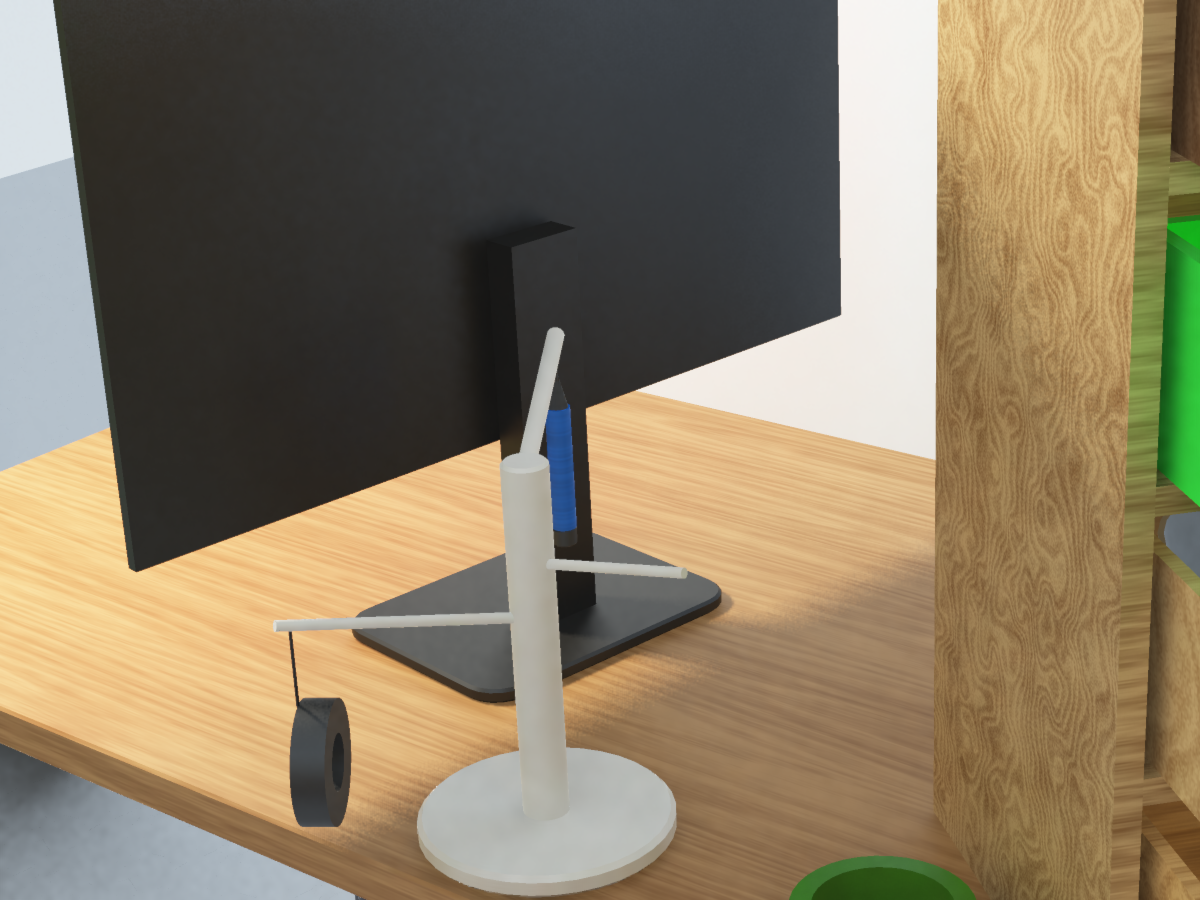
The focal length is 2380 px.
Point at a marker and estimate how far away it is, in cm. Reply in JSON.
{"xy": [561, 468], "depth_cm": 144.7}
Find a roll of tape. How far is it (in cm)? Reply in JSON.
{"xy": [320, 762], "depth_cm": 126.7}
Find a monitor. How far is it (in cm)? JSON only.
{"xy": [431, 253], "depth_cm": 149.8}
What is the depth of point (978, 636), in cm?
126.3
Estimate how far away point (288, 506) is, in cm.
147.2
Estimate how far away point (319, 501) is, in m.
1.487
